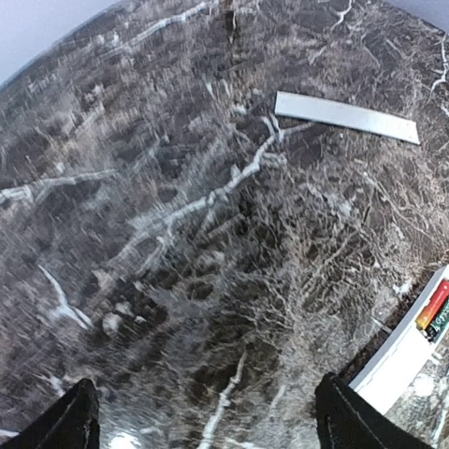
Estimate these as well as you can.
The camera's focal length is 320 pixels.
From the camera's view, which side of the red battery seen at (435,302), right or left, is nearer to the gripper?
Options: right | left
-> left
With columns numbered from the left edge, is the column shift that would bring the red battery seen at (435,302) to the centre positive or negative?
Options: positive | negative
-> negative
